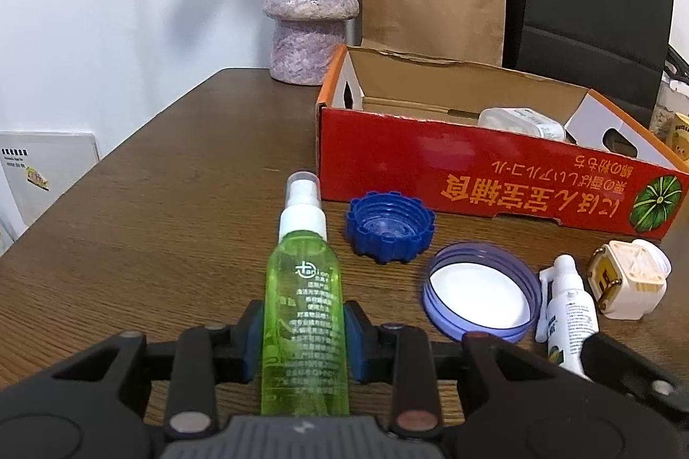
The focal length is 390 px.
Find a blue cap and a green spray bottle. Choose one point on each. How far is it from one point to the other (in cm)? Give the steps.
Blue cap: pixel (388, 225), depth ≈ 23.2 cm
Green spray bottle: pixel (302, 325), depth ≈ 13.3 cm
Difference in the image plane ≈ 6.1 cm
Depth difference = 23.2 - 13.3 = 9.9 cm
Distance = √(difference in the image plane² + depth difference²) = √(6.1² + 9.9²) = 11.6 cm
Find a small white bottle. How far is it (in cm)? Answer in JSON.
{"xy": [568, 317], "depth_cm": 15.4}
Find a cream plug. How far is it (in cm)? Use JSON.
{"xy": [625, 283], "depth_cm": 16.4}
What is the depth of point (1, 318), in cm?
17.3
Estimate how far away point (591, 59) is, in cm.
38.9
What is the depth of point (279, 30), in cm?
48.8
